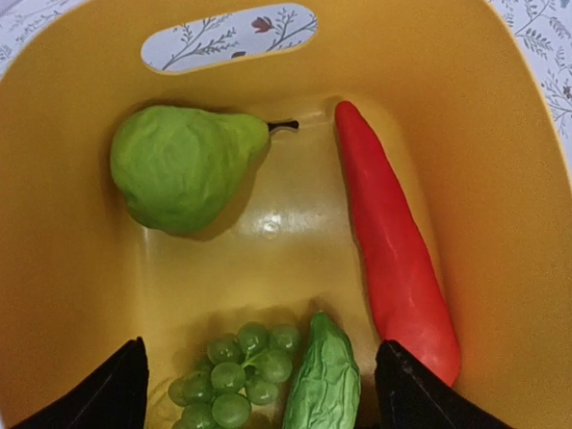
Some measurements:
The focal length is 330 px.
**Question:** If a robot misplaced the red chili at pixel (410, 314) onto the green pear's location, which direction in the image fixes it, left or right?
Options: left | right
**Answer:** right

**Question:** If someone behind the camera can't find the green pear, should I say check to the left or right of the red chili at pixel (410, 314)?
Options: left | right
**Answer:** left

